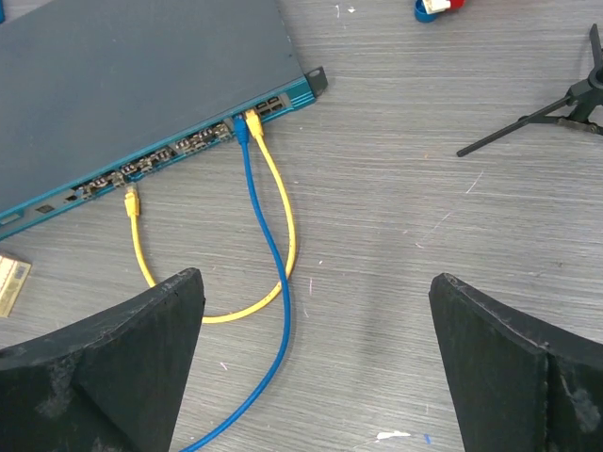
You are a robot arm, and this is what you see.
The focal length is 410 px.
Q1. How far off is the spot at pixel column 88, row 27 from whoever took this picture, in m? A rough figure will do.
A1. I'd estimate 0.53m.

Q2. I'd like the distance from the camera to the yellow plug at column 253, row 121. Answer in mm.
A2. Somewhere near 429mm.

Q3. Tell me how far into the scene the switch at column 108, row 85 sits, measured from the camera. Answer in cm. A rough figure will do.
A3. Somewhere near 49cm.

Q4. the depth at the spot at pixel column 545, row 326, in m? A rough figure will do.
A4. Approximately 0.09m.

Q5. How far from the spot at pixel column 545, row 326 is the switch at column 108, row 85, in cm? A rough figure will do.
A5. It's about 52cm.

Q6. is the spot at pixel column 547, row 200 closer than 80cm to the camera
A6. Yes

